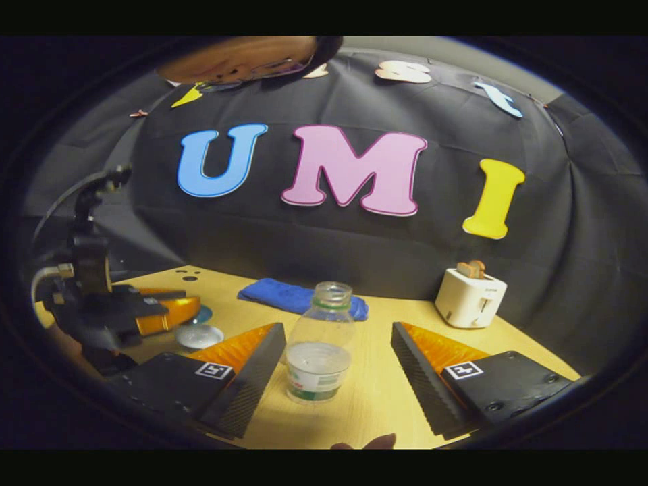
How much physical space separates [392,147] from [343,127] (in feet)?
0.55

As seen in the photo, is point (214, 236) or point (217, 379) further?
point (214, 236)

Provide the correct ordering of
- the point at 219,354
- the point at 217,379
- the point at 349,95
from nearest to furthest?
the point at 217,379 < the point at 219,354 < the point at 349,95

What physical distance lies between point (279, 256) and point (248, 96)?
0.65 meters

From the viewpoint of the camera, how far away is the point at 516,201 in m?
0.52

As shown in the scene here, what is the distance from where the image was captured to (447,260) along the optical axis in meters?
0.62

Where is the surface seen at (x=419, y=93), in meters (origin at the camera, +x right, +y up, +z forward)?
(0.308, 0.581, 0.501)

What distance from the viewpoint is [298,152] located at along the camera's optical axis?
608 mm

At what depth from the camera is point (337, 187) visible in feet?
1.97

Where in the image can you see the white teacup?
(199, 335)

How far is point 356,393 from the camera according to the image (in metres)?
0.26

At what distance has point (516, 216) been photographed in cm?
52.7

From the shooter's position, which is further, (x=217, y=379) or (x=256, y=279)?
(x=256, y=279)

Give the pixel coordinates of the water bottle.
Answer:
(318, 351)

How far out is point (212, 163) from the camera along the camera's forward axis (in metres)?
0.59

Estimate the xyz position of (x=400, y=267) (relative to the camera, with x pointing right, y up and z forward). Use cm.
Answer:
(24.1, -8.8, 64.4)

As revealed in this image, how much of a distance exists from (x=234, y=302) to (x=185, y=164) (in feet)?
1.81

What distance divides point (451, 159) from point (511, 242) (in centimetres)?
40.5

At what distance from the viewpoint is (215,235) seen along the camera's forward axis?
675mm
